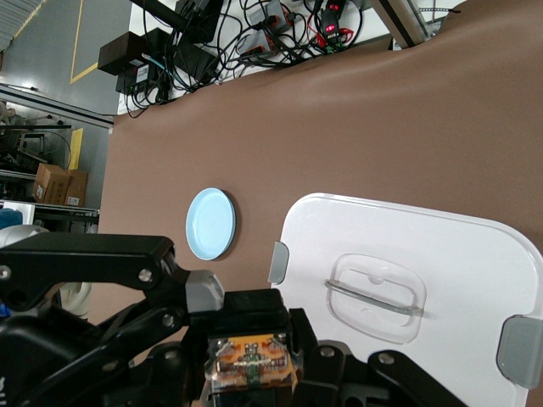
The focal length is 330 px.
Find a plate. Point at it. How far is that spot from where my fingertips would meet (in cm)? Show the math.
Where the fingertips would meet: pixel (251, 324), depth: about 16.4 cm
Plate: pixel (212, 215), depth: about 83.1 cm
Ahead = object depth - fingertip depth = 83.1 - 16.4 = 66.7 cm
Right of the fingertips: about -14.3 cm
Down from the fingertips: about -3.2 cm
Distance = sqrt(ahead^2 + right^2 + down^2) = sqrt(66.7^2 + (-14.3)^2 + (-3.2)^2) = 68.3 cm
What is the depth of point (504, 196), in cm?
46.3
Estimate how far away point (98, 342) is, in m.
0.134
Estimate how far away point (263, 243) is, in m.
0.732
